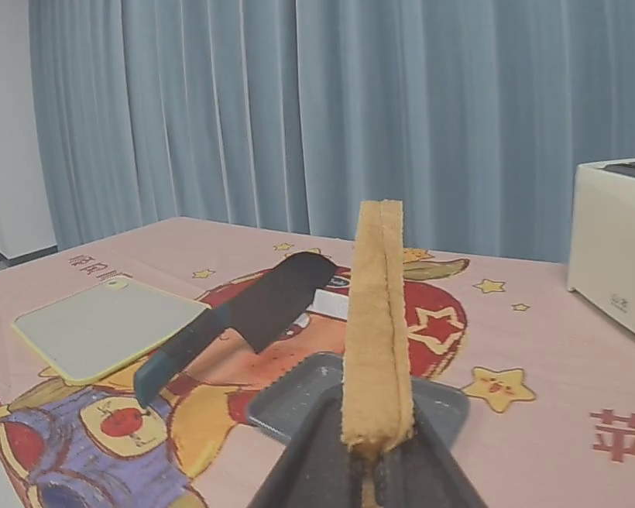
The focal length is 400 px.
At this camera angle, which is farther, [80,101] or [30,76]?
[30,76]

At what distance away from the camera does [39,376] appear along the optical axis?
39.2 centimetres

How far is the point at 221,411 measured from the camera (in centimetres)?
33.9

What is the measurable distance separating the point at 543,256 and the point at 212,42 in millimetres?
1396

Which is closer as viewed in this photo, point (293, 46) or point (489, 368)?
point (489, 368)

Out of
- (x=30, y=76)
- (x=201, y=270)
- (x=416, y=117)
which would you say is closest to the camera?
(x=201, y=270)

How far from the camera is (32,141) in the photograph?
3.039m

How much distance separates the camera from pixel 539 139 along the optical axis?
87.4cm

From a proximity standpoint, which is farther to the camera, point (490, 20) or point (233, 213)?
point (233, 213)

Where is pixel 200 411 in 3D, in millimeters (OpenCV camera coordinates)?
(-101, 136, 340)

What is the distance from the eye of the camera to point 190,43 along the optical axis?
1.530 metres

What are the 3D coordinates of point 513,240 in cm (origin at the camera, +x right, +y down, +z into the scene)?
(52.3, -2.5, 100.2)

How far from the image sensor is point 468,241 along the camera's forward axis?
109.2 cm

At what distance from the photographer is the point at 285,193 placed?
4.648 ft

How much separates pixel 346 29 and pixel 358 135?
333 millimetres

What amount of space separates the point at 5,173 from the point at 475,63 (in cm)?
371.1

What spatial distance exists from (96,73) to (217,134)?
1.188m

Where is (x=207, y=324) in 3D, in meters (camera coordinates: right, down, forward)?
(-0.104, 0.067, 0.380)

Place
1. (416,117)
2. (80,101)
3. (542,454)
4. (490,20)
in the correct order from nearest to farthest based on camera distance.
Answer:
(542,454)
(490,20)
(416,117)
(80,101)

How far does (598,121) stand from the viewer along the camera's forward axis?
77.5 centimetres

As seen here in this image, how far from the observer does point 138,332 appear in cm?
47.1

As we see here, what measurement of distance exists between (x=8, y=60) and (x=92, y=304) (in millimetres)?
3564

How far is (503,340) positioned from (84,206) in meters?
2.946
